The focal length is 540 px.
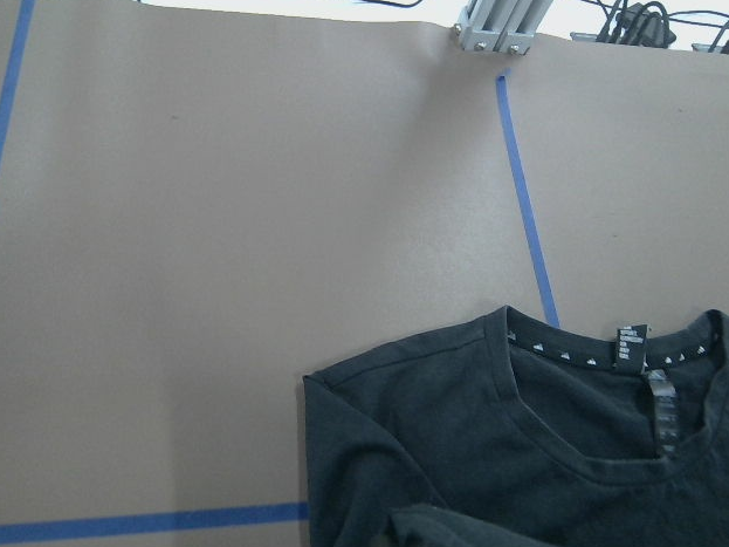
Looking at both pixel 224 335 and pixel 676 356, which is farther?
pixel 676 356

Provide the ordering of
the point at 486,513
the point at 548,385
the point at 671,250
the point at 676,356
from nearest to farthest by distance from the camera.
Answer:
the point at 486,513
the point at 548,385
the point at 676,356
the point at 671,250

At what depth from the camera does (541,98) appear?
49.4 cm

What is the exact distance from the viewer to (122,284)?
0.362m

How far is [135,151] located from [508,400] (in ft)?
1.059

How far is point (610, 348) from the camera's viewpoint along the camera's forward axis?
1.326 feet

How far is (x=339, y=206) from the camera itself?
0.414 m

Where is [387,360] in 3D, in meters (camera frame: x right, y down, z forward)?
(0.016, 0.059, 0.370)

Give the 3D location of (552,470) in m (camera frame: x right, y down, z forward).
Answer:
(0.124, 0.130, 0.359)

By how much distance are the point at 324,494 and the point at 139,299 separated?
174mm

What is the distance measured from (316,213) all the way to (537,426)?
21.7cm

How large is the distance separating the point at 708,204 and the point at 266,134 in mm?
387

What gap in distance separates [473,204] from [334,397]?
7.58 inches

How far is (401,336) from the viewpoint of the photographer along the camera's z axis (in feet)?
1.253

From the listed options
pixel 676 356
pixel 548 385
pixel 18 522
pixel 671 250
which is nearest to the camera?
pixel 18 522

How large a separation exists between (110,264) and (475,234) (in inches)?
10.45

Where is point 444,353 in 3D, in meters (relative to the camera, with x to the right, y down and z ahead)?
(0.055, 0.055, 0.379)

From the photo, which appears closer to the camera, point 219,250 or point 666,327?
point 219,250

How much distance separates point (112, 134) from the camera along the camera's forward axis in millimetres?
405

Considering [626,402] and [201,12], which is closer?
[626,402]

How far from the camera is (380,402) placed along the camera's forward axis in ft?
1.174

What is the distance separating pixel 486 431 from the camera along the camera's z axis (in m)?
0.363

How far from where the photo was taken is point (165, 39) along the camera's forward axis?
44.8 cm
